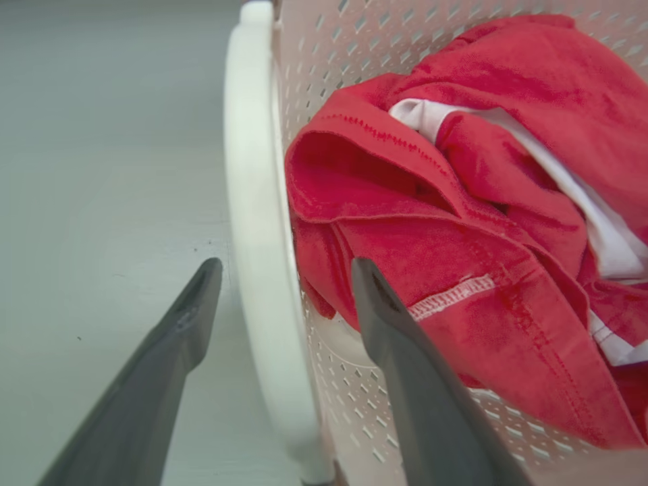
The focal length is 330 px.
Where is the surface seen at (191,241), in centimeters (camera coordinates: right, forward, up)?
(-8.4, 20.2, 0.1)

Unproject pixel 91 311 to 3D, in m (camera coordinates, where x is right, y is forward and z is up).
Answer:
(-0.142, 0.185, -0.042)

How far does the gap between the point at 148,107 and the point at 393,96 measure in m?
0.15

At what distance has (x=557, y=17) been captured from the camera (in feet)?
0.55

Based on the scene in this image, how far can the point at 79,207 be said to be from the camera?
0.614ft

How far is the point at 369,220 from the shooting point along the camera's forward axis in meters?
0.13

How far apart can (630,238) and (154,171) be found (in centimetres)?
25.6

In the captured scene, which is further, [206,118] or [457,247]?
[206,118]

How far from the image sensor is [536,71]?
0.15 meters

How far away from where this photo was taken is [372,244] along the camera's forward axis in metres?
0.13

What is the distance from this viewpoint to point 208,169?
20.8cm

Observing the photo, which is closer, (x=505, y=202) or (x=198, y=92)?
(x=505, y=202)

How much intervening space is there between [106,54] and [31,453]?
0.834 ft

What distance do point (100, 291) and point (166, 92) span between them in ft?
0.44

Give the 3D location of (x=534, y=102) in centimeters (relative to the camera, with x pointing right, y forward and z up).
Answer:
(9.2, 15.5, 6.2)

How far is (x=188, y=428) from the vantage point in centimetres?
20.2

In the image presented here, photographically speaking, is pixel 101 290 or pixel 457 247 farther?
pixel 101 290

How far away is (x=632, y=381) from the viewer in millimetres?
158

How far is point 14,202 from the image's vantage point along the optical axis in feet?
0.58

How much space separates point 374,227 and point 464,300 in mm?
42

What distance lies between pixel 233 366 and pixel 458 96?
0.20 meters
